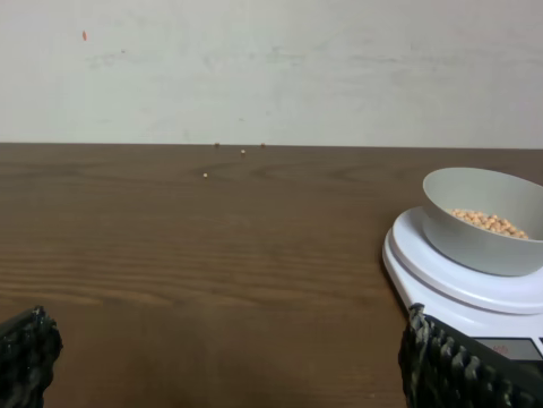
What's the along-axis gap between the gripper tips and the scale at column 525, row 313 (cm)? Round it. Just the number.
14
Question for the scene: gripper goes 40cm ahead in its facing direction — is the bowl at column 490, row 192 still beyond it? Write 1 for yes and 0 for no.
0
Which side of the fingers is the bowl on, and how far over (cm)? Round it. Just the number. Use signs: + is right.
+25
Before grasping the scale, should you move the gripper right? Write 1 for yes and 0 for no.
1
